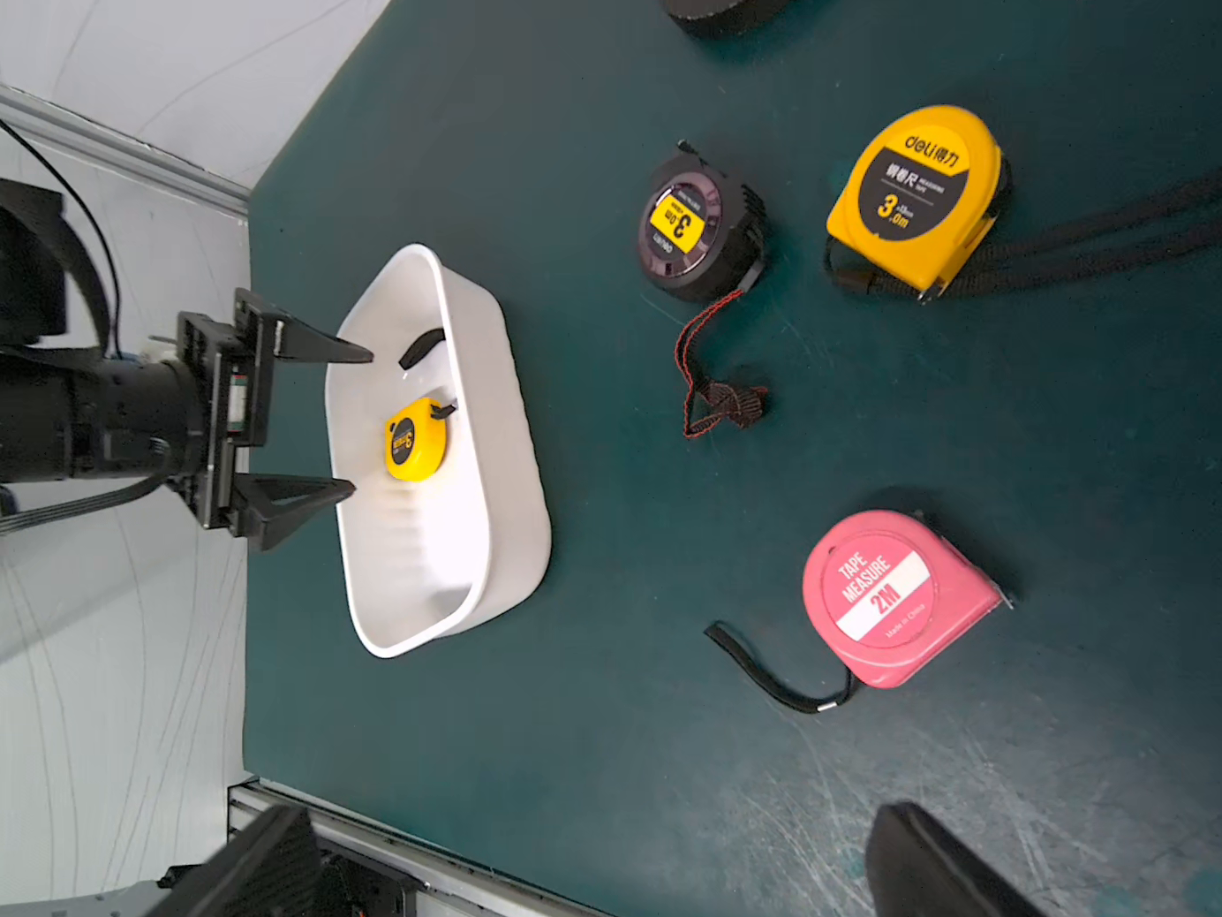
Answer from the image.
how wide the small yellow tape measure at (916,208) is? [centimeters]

5.8 cm.

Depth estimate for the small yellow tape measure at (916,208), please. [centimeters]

23.0 cm.

